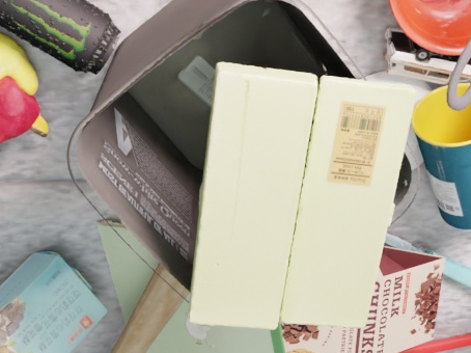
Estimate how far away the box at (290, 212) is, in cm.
64.7
